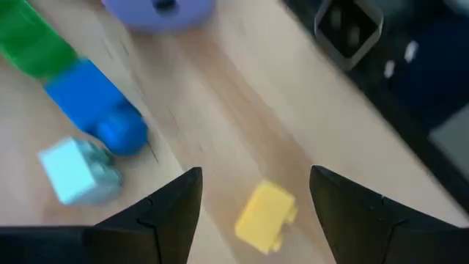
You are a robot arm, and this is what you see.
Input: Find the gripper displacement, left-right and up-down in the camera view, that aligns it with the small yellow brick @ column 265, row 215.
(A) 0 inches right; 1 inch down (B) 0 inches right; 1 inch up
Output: A
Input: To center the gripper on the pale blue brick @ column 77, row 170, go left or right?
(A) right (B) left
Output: B
